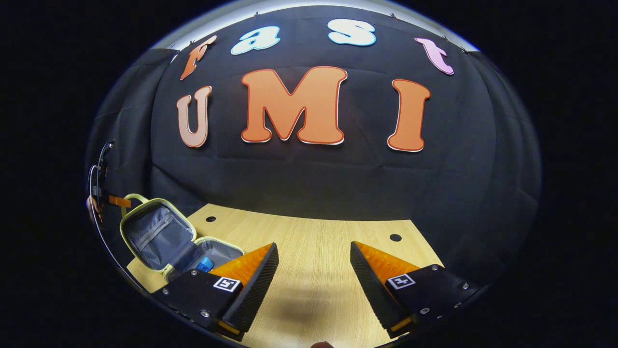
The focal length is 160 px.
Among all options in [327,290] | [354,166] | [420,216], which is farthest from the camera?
[420,216]

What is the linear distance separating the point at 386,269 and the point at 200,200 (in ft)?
3.03

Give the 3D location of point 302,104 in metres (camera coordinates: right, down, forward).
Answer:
(-0.026, -0.266, 0.438)

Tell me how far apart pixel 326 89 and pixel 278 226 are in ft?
2.00

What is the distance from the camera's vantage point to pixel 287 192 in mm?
608

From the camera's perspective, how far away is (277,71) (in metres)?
0.39

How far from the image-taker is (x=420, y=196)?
0.54 m

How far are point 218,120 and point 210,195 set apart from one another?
436 millimetres

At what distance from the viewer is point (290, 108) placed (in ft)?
1.47

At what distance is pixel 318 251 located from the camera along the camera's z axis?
486 millimetres

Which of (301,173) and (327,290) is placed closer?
(327,290)

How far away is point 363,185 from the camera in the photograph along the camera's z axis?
0.55 metres

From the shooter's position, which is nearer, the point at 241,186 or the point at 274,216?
the point at 241,186

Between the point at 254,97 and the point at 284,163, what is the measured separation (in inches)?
11.65

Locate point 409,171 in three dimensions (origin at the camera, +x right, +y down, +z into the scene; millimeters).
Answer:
(369, -31, 499)

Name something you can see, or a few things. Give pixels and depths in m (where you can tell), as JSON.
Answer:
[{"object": "black cloth wall", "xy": [314, 179], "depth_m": 0.564}, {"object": "suitcase", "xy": [159, 236]}]

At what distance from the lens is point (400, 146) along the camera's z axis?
46.1cm

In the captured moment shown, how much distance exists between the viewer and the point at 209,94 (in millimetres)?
439
